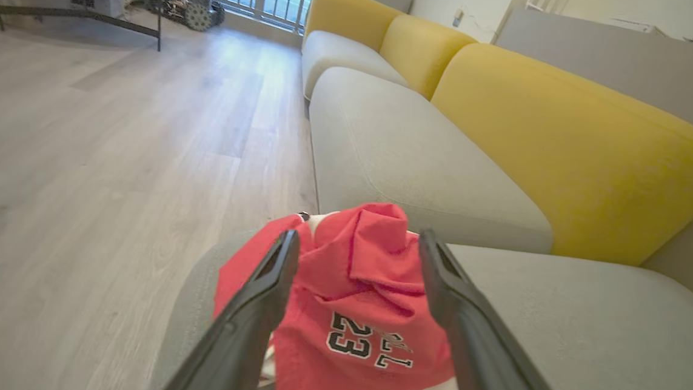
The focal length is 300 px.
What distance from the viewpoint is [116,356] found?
0.543m

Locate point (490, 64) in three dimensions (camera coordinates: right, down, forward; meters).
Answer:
(0.592, -0.537, 1.211)

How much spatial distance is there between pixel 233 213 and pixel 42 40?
1.592 m

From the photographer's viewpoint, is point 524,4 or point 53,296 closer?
point 53,296

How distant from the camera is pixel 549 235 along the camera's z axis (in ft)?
2.396

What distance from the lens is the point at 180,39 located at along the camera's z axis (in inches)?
87.98

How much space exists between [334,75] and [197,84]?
0.833m

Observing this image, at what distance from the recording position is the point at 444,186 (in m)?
0.671

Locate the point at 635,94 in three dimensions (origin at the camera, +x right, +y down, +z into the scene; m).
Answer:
(0.918, -0.318, 0.900)

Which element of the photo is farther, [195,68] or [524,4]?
[195,68]

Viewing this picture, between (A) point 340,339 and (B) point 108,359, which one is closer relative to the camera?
(A) point 340,339

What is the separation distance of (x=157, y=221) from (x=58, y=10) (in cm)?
171.6

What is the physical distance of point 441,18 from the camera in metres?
2.290

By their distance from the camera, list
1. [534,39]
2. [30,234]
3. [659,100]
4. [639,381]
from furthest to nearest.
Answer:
[534,39] > [659,100] > [30,234] > [639,381]

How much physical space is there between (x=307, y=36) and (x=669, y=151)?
8.205 ft

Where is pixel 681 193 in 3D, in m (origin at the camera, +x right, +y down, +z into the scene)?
(0.746, -0.002, 0.625)

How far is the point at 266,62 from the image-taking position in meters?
2.396

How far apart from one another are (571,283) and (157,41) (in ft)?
8.330

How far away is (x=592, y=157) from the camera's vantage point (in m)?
0.742

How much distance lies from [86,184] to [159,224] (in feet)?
0.846

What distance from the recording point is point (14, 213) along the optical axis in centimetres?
70.5

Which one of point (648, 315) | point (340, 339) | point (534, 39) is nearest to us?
point (340, 339)

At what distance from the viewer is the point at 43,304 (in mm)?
574
